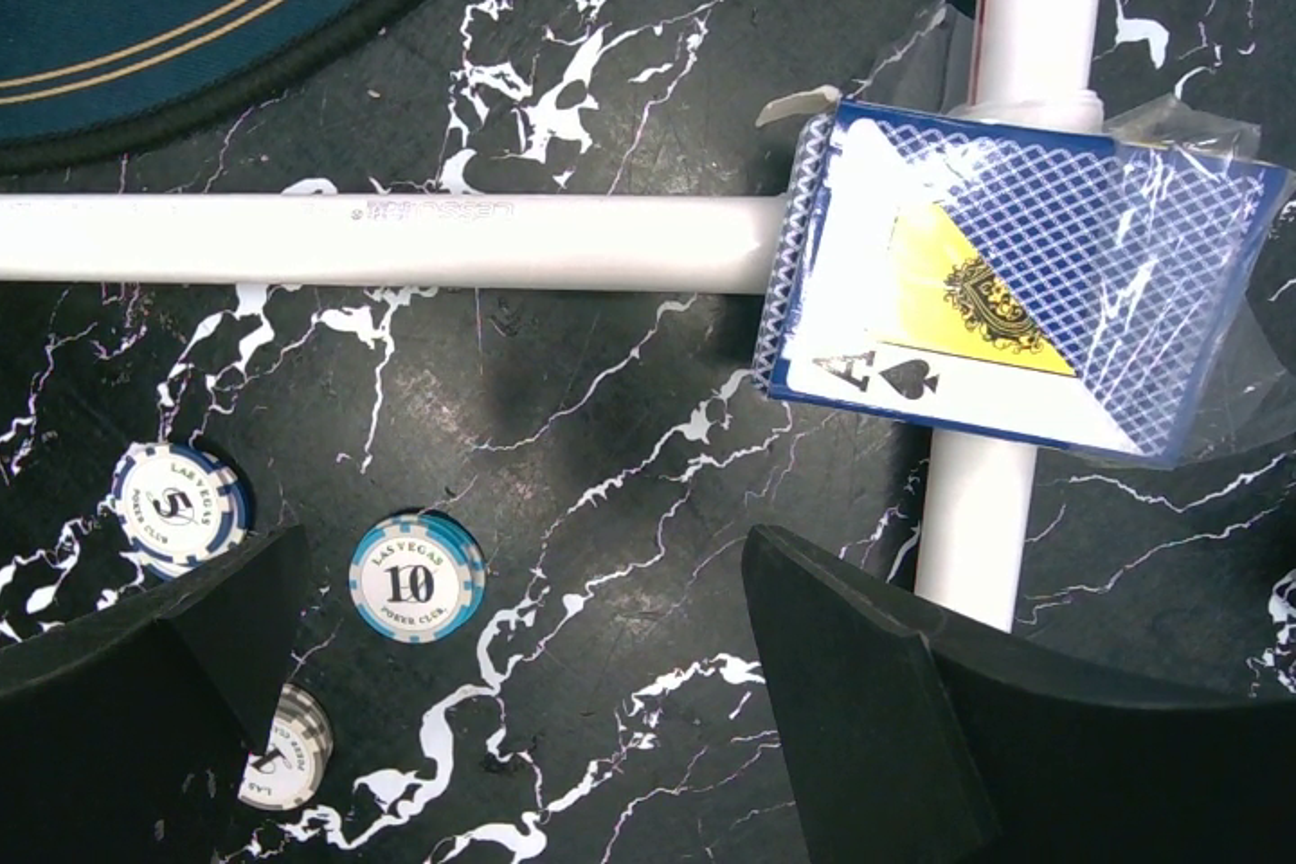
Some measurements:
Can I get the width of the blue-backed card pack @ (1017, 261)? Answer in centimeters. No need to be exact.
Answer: 6 cm
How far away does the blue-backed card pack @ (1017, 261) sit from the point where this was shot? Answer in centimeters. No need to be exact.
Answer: 17 cm
